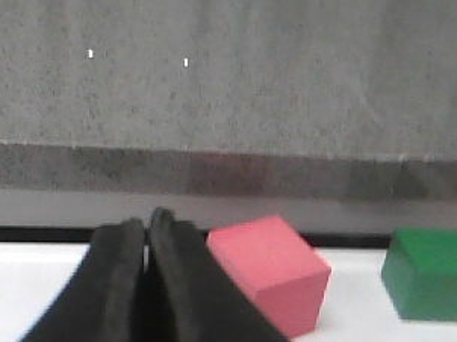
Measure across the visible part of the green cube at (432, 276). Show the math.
Physical span: about 6.4 cm
Opposite edges: (431, 320), (434, 231)
Span in pixels = sqrt((434 - 431)^2 + (320 - 231)^2) = 89 px
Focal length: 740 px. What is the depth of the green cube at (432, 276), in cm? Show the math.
Depth = focal length * physical span / span in pixels = 740 * 6.4 / 89 = 53.2 cm
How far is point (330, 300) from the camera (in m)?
0.553
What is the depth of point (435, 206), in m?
0.585
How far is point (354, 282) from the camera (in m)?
0.574
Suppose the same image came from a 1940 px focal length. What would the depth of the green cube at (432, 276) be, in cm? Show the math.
Depth = focal length * physical span / span in pixels = 1940 * 6.4 / 89 = 139.5 cm
